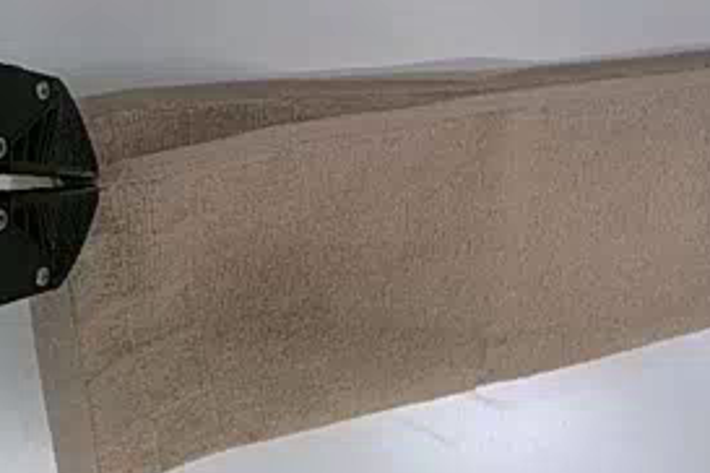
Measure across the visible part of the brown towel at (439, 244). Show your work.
Real size ≈ 16.6 cm
Edges: (419, 77), (458, 389)
Size in pixels = √((458 − 419)² + (389 − 77)²) = 314 px
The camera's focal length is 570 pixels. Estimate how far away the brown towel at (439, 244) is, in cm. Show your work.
Distance = focal length × real size / size in pixels = 570 × 16.6 / 314 = 30.1 cm
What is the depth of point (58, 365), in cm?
24.2
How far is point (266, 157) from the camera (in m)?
0.254
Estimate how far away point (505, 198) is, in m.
0.295
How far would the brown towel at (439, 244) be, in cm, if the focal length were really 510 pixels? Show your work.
Distance = focal length × real size / size in pixels = 510 × 16.6 / 314 = 27.0 cm
